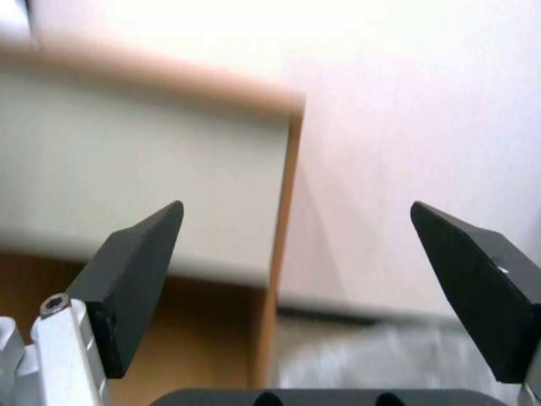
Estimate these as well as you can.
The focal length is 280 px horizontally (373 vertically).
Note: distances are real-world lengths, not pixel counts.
[request] How far is point 31,155 from point 107,36?
[reply] 0.371 m
[request] Is point 107,36 or point 134,197 the nearer one?
[reply] point 134,197
[request] Point 165,96 or point 386,167: which one is farther away from the camera?
[reply] point 386,167
[request] Estimate depth: point 309,163.
[reply] 0.652 m
[request] Distance of point 31,155 from the lens?
[reply] 0.269 m
[request] How far is point 98,142 from where the picture was taken?
[reply] 0.265 m
